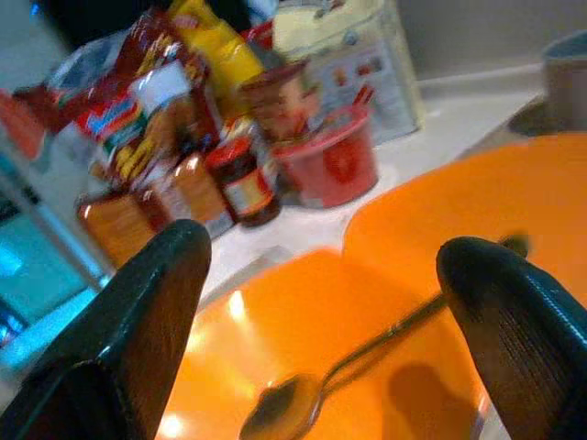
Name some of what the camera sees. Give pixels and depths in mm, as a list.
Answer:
- spoon (293, 408): 209 mm

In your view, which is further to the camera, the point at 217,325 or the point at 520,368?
the point at 217,325

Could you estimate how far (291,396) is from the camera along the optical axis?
218mm

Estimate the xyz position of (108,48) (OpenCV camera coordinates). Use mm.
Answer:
(-233, -214, 462)

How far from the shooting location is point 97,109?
42.5 cm

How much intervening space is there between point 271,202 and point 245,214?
1.52 inches

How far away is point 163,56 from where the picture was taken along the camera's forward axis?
0.45 metres

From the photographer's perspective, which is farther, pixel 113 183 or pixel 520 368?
pixel 113 183

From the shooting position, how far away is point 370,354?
215 mm

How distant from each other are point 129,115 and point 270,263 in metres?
0.24

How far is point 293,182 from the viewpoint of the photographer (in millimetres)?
461

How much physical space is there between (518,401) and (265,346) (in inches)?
8.07

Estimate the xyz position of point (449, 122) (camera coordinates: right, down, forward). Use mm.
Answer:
(219, -139, 529)

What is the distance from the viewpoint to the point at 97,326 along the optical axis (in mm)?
61

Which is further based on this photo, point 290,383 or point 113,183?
point 113,183

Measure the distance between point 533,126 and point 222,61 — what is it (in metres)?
0.38

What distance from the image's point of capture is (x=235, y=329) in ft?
0.87

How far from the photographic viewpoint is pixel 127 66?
45.4cm
